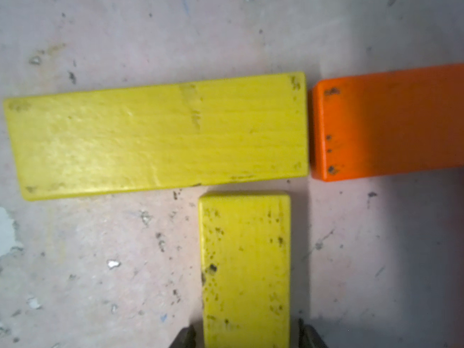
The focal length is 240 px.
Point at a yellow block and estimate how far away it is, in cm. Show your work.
Position in the image: (218, 132)
Opposite edges: (12, 150), (306, 123)
Apparent size = √((306 − 12)² + (150 − 123)²) = 295 px
True size ≈ 9.0 cm
Distance from the camera = focal length × true size / apparent size = 240 × 9.0 / 295 = 7.3 cm
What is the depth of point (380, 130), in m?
0.073
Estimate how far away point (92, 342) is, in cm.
9.8
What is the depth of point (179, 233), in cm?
9.2
